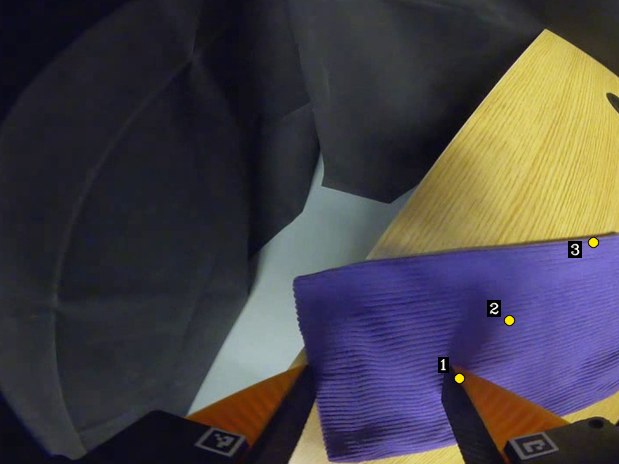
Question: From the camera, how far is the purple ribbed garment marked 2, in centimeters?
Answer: It's about 11.2 cm away.

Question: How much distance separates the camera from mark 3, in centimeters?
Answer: 10.9 cm from the camera.

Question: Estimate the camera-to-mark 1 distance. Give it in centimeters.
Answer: 9.9 cm.

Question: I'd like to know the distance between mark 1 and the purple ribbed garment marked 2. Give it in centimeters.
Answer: They're about 4.7 cm apart.

